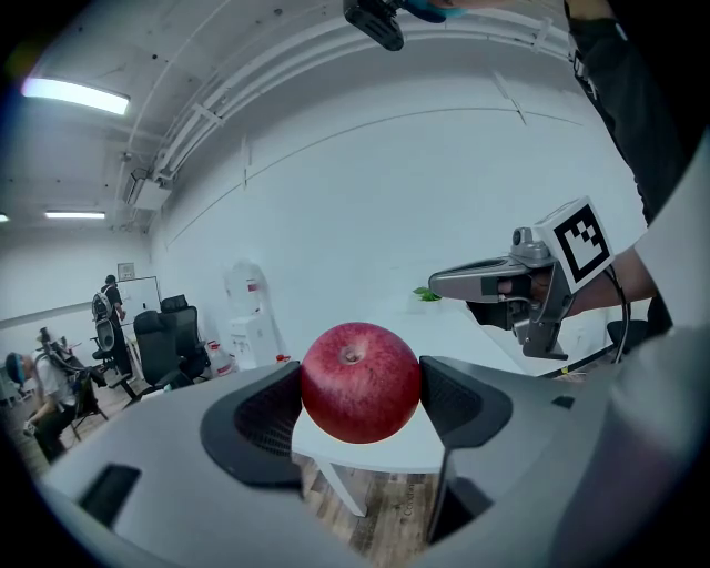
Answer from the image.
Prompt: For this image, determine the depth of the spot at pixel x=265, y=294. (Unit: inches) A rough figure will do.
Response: 55 in.

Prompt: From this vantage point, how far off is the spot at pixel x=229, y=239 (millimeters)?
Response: 1464 mm.

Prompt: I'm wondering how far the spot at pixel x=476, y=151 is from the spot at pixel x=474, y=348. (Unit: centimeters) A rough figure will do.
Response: 121 cm.

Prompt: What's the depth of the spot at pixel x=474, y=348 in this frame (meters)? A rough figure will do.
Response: 0.51 m.

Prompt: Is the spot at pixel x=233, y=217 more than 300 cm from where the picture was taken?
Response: No.

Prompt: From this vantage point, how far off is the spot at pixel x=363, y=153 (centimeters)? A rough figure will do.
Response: 101 cm.

